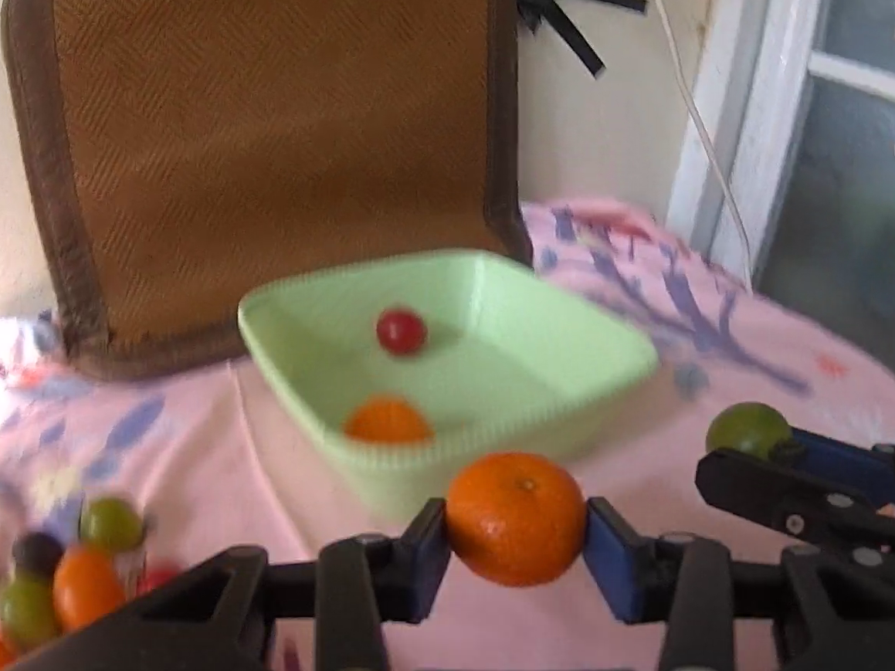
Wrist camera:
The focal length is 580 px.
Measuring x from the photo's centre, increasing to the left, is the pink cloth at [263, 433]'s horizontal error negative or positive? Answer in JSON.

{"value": "positive"}

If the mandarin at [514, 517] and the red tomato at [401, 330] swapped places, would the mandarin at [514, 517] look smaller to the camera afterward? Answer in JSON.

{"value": "yes"}

